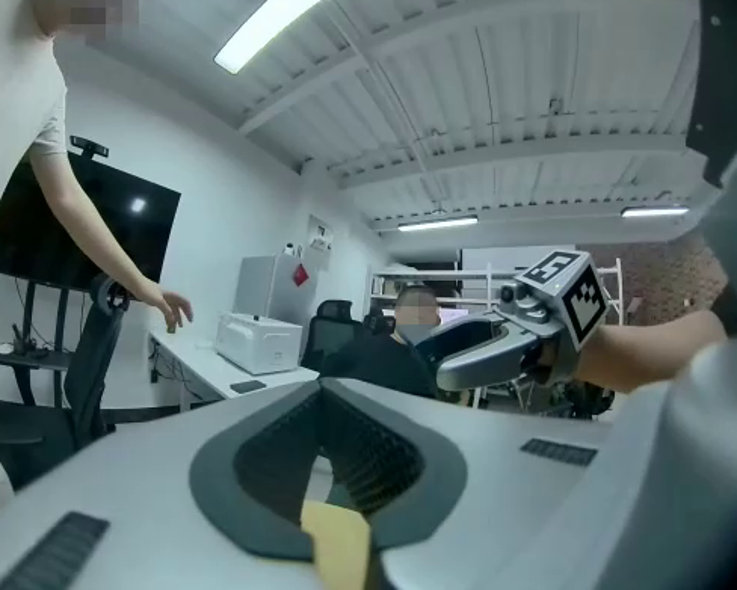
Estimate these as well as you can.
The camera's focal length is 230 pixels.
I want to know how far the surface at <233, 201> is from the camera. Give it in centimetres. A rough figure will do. roughly 274 cm
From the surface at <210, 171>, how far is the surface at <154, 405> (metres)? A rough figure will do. roughly 3.11 m
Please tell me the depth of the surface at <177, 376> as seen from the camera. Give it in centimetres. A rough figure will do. roughly 210 cm
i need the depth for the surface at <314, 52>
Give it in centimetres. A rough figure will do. roughly 172 cm
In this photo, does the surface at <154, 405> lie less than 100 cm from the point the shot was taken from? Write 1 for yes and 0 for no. 0
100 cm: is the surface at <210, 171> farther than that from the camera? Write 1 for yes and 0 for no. 1
